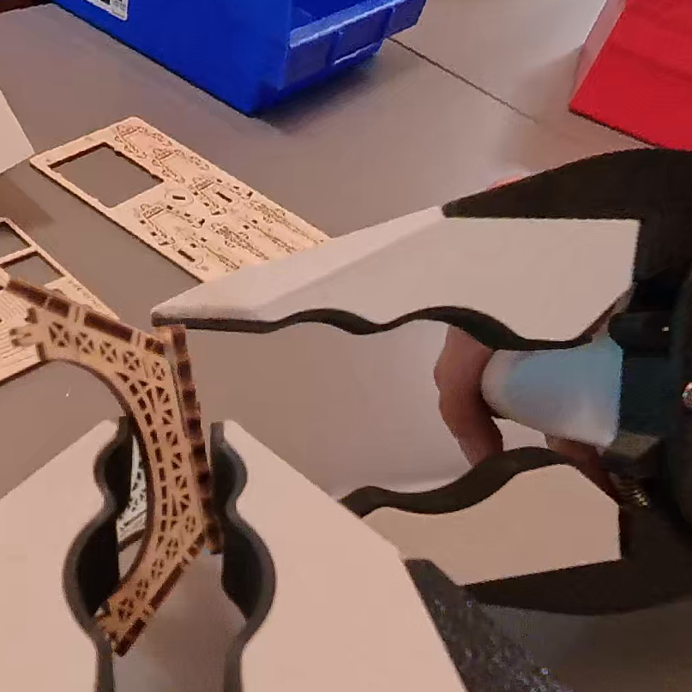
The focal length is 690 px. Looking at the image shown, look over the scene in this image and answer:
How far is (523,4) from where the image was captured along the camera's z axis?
88.8 cm

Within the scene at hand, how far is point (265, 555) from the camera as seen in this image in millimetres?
93

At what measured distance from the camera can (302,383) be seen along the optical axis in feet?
1.096

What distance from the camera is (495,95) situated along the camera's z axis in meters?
0.678

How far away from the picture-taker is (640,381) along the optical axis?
0.182 meters

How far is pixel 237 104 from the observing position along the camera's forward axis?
502 mm

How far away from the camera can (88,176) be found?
0.394m
